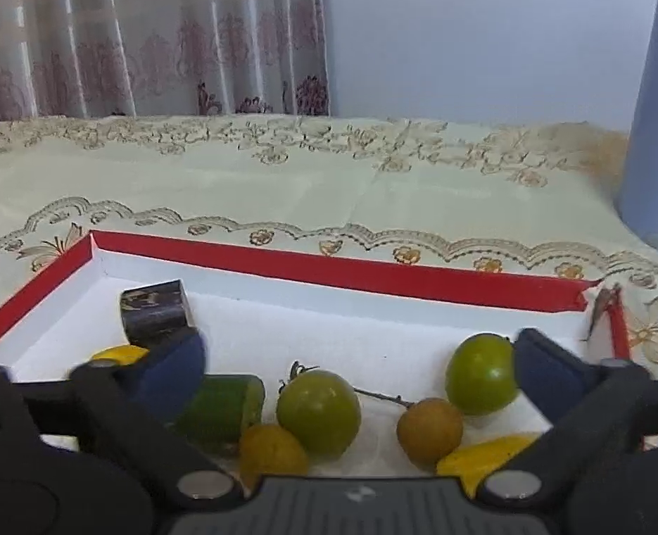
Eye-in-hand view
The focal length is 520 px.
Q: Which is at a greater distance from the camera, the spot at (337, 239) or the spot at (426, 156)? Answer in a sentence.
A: Of the spot at (337, 239) and the spot at (426, 156), the more distant from the viewpoint is the spot at (426, 156).
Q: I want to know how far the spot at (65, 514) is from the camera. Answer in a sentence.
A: The distance between the camera and the spot at (65, 514) comes out to 5.1 centimetres.
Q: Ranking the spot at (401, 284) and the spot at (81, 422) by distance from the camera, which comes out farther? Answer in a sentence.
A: Between the spot at (401, 284) and the spot at (81, 422), the one lying at greater depth is the spot at (401, 284).
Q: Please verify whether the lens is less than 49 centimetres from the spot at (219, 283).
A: Yes.
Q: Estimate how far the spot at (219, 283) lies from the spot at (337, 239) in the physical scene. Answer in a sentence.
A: The 3D distance between the spot at (337, 239) and the spot at (219, 283) comes to 9.3 centimetres.
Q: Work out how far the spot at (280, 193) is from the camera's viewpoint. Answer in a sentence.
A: The image puts the spot at (280, 193) at a depth of 43.4 centimetres.
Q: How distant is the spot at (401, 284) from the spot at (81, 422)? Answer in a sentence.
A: A straight line from the spot at (81, 422) to the spot at (401, 284) would be 20.9 centimetres long.
